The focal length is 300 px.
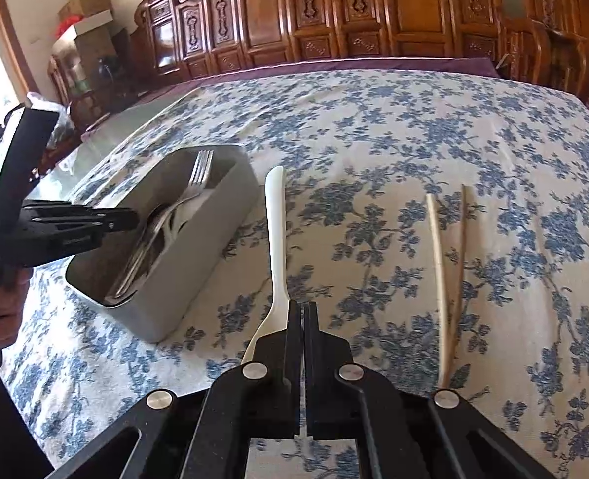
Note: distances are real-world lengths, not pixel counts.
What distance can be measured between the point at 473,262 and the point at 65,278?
1.156 feet

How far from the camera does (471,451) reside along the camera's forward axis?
0.148 feet

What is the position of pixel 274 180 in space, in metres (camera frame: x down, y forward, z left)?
(-0.037, 0.187, 0.013)

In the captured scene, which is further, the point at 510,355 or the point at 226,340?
the point at 226,340

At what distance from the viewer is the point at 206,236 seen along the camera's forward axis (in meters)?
0.251

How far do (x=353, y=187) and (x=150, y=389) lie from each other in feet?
0.856

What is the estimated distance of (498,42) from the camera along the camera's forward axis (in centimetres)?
77.6

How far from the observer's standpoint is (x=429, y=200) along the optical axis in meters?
0.260

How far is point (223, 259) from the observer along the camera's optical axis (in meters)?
0.270

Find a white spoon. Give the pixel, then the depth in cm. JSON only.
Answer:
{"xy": [276, 224], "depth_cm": 17.3}

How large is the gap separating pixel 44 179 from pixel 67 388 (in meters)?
0.819

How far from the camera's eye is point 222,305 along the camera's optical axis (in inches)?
9.25

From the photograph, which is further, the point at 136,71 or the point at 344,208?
the point at 136,71

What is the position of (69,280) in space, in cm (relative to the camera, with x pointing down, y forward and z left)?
(3.9, 22.9, 21.3)

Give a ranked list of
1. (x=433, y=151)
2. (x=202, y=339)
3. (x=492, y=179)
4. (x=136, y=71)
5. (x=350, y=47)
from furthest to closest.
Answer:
(x=136, y=71)
(x=350, y=47)
(x=433, y=151)
(x=492, y=179)
(x=202, y=339)

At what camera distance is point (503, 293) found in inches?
7.15

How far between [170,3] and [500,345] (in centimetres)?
201.8

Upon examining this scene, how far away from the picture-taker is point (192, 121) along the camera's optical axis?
1.880 ft
